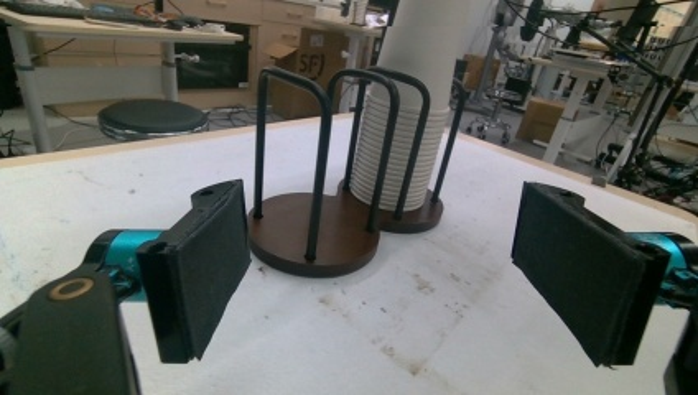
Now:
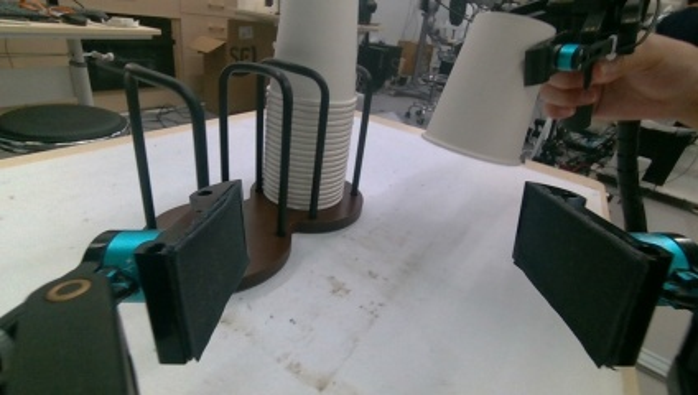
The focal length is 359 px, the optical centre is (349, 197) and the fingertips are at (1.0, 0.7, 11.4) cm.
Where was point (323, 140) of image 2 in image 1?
[418, 146]
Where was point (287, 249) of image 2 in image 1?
[375, 244]
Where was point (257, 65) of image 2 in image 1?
[366, 71]
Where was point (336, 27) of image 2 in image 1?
[442, 39]
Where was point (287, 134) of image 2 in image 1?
[389, 138]
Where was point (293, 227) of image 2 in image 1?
[379, 226]
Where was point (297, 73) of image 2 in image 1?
[401, 81]
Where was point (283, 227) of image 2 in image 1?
[373, 224]
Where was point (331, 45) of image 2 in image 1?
[436, 56]
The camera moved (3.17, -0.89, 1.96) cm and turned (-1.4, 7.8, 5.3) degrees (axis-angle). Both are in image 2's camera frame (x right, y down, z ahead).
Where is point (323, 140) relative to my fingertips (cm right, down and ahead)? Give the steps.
In image 1: (418, 146)
Lens distortion: small
Corrected for the turn = (418, 146) rotated by (1.4, -7.8, -5.3) degrees = (363, 134)
Shift in x = 363 - 323 = 40 px
Pixels from centre = 363 - 349 = 14 px
Depth = (focal length · move right - pixels from centre · move ahead) / shift = (359 · 3.17 - 14 · 1.96) / 40 = (1138.03 - 27.44) / 40 = 1110.59 / 40 = 27.8 cm
Right of the camera = (x - centre x) · depth / focal length = (323 - 349) · 27.8 / 359 = -2.0 cm
Down from the camera = (y - centre y) · depth / focal length = (140 - 197) · 27.8 / 359 = -4.4 cm
Offset = (right, down, depth) - fingertips = (-2.0, -4.4, 27.8) - (1.0, 0.7, 11.4) = (-3.0, -5.1, 16.4) cm
Between the fingers? no
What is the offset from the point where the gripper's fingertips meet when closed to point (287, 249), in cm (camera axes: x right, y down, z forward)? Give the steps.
In image 1: (375, 244)
Lens distortion: small
Corrected for the turn = (375, 244) rotated by (1.4, -7.8, -5.3) degrees = (330, 235)
Shift in x = 330 - 287 = 43 px
Pixels from centre = 330 - 349 = -19 px
Depth = (focal length · move right - pixels from centre · move ahead) / shift = (359 · 3.17 - (-19) · 1.96) / 43 = (1138.03 - (-37.24)) / 43 = 1175.27 / 43 = 27.3 cm
Right of the camera = (x - centre x) · depth / focal length = (287 - 349) · 27.3 / 359 = -4.7 cm
Down from the camera = (y - centre y) · depth / focal length = (249 - 197) · 27.3 / 359 = 4.0 cm
Offset = (right, down, depth) - fingertips = (-4.7, 4.0, 27.3) - (1.0, 0.7, 11.4) = (-5.7, 3.3, 15.9) cm
Between the fingers? no
